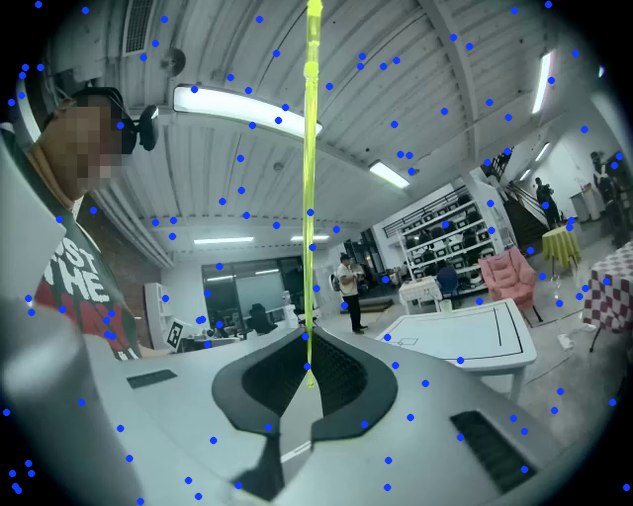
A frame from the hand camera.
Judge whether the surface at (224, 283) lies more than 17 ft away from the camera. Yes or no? no
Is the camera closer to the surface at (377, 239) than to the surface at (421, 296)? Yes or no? no
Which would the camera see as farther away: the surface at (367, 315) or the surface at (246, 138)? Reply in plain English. the surface at (367, 315)
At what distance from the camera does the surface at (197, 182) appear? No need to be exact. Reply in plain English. Somewhere near 5 ft.
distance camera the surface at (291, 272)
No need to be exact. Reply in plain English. It's 18 ft away.
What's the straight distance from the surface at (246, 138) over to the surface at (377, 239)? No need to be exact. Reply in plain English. The distance is about 20 ft.
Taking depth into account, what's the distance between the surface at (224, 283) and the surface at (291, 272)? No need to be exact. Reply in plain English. My estimate is 8 ft.
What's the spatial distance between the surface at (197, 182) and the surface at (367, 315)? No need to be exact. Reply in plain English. It comes to 16 ft.
